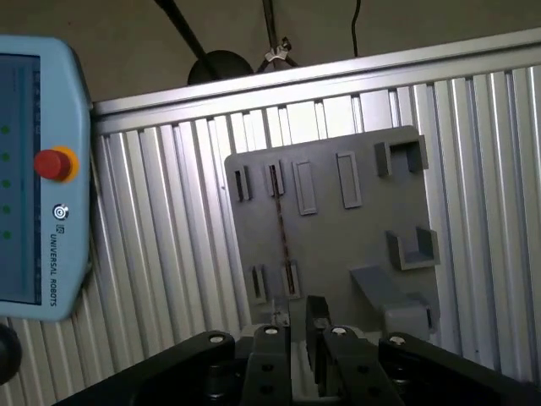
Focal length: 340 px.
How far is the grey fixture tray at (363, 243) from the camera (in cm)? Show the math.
Actual span: about 19.9 cm
Edges: (241, 259), (430, 230)
Span in pixels = sqrt((430 - 241)^2 + (259 - 230)^2) = 191 px
Depth = focal length * actual span / span in pixels = 340 * 19.9 / 191 = 35.4 cm
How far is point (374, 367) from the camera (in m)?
0.092
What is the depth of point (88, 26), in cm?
114.0
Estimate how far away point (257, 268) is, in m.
0.356
